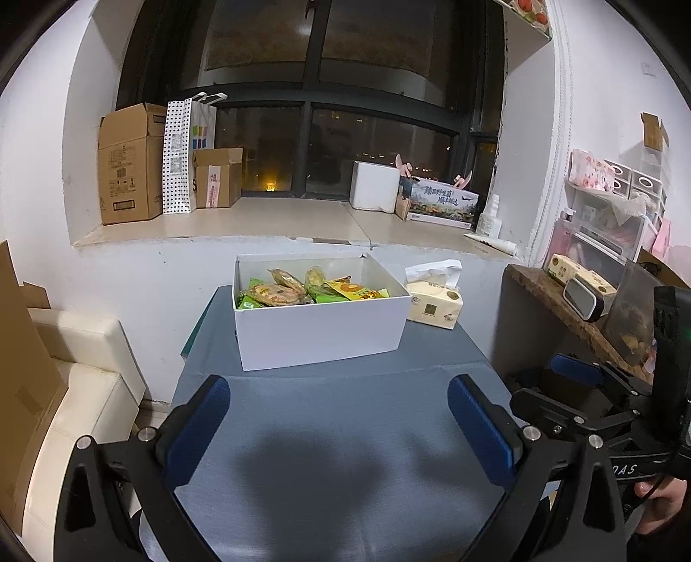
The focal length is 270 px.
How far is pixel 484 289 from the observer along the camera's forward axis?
2.512 feet

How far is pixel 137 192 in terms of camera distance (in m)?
0.61

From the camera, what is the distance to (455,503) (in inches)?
9.33

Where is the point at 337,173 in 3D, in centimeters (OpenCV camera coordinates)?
(-1.4, -54.5, 105.9)

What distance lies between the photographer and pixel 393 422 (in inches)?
13.88

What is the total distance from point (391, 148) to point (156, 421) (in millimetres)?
1535

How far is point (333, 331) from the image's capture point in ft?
1.36

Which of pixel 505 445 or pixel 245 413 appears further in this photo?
pixel 245 413

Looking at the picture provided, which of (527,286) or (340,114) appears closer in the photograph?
(527,286)

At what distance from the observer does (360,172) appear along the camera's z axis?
88.8 cm

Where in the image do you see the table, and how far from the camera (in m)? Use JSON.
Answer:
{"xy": [337, 454], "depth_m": 0.301}

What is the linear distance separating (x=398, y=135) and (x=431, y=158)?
0.19m

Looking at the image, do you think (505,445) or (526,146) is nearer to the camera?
(505,445)

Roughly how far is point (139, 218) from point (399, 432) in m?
0.93

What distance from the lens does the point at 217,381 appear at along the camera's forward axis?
10.1cm

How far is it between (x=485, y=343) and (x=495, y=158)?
732 mm

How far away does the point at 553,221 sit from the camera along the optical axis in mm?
662

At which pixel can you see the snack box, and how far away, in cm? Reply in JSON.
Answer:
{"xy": [320, 329], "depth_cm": 40.5}

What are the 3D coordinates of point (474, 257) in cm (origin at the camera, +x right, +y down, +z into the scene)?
(38.9, -12.3, 69.8)
